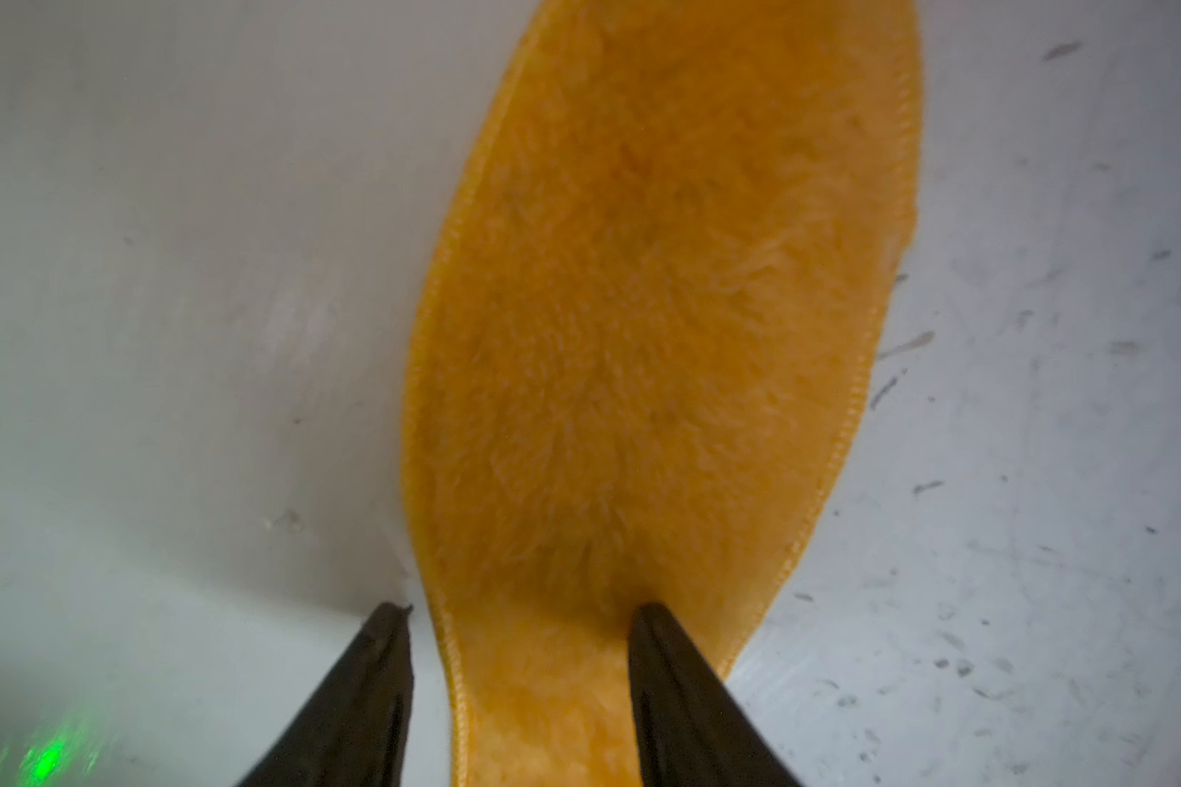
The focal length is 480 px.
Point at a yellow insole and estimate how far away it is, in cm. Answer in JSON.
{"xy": [654, 304], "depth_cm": 8.0}
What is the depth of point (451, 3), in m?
0.07
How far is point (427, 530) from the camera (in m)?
0.09
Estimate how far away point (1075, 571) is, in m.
0.11
